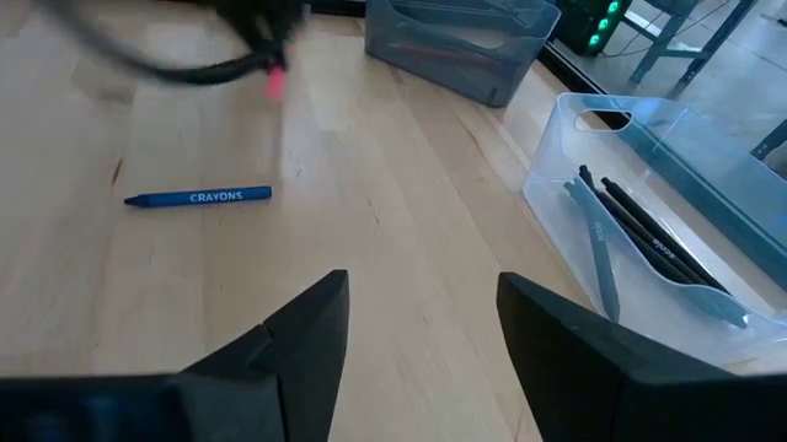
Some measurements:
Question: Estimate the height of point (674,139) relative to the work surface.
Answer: It's 4 cm up.

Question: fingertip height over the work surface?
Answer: The drop is 12 cm.

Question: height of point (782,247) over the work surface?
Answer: Its height is 3 cm.

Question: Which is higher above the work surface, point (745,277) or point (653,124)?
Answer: Point (653,124) is higher.

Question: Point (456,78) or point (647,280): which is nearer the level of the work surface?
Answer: Point (456,78) is lower.

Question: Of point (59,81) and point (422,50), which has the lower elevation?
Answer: It's point (59,81).

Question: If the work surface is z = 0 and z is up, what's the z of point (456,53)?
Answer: It's 4 cm up.

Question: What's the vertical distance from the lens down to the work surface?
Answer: It's 20 cm up.

